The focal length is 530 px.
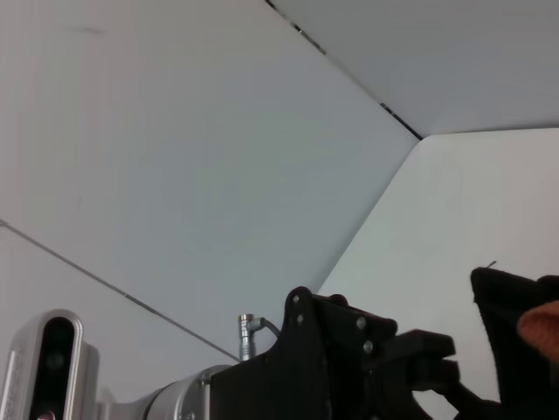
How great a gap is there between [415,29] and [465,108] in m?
0.133

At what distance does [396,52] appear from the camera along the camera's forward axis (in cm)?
61.2

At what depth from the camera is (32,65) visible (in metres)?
0.607

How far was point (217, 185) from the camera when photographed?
27.30 inches

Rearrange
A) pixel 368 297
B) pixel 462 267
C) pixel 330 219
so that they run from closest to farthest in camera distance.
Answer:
1. pixel 462 267
2. pixel 368 297
3. pixel 330 219

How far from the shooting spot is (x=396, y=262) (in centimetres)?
62.1

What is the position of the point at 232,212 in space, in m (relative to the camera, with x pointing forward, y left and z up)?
(0.704, 0.070, -0.001)

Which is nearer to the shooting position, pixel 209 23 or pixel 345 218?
pixel 209 23

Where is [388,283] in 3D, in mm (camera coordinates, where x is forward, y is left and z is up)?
(610, -118, -83)

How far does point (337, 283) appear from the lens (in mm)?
701

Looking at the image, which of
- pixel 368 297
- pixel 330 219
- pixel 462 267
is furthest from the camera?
pixel 330 219

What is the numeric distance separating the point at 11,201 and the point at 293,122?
0.360 metres

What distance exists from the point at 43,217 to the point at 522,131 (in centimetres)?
55.5

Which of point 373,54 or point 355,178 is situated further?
point 355,178

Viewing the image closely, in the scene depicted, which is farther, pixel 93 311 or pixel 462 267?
pixel 93 311

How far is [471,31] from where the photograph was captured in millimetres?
501

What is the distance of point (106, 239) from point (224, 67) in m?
0.262

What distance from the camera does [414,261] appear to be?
0.596 metres

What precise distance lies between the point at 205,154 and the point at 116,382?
311 millimetres

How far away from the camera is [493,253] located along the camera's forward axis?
1.652ft

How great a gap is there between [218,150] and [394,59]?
24.6cm

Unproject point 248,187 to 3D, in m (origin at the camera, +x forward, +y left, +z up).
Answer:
(0.708, 0.050, 0.032)

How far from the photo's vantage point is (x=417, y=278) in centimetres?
57.2
